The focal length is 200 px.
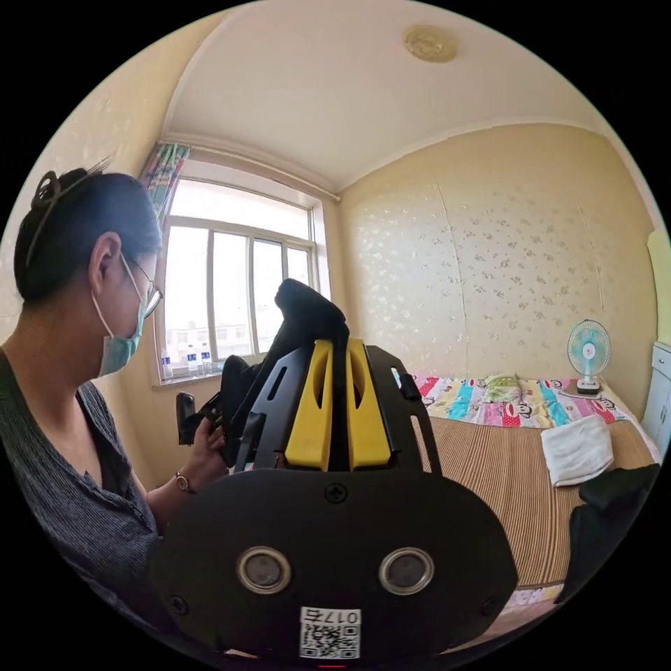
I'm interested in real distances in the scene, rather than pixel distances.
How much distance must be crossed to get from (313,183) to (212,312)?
1.99 metres

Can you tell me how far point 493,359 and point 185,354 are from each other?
2.67 meters

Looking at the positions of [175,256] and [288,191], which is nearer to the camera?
[175,256]

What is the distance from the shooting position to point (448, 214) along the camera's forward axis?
149.8cm

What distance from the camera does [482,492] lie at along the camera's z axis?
1.493 ft

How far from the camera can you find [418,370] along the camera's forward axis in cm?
193.1

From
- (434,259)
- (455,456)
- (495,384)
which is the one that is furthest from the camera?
(434,259)

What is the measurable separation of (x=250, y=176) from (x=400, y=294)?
207.7cm

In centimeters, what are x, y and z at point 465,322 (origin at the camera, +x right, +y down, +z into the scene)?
(121.1, -17.1, 157.2)

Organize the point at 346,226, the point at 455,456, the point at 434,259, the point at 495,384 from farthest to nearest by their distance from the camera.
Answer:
the point at 346,226, the point at 434,259, the point at 495,384, the point at 455,456

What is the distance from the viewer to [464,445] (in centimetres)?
75.0

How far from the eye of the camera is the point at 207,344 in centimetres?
151.9

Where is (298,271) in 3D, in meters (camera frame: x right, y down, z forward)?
(-0.415, -0.843, 2.284)

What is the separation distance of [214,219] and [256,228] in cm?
48.5

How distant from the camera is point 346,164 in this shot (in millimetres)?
1870

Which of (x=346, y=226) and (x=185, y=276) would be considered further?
(x=346, y=226)

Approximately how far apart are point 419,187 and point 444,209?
394mm

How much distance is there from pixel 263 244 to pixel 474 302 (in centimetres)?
221.2

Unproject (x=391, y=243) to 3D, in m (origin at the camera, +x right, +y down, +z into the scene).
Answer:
(0.643, -1.069, 1.957)

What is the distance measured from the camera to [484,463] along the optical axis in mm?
592

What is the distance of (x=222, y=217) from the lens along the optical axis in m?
1.59

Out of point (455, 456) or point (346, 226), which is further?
point (346, 226)

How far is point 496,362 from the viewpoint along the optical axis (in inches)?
55.00
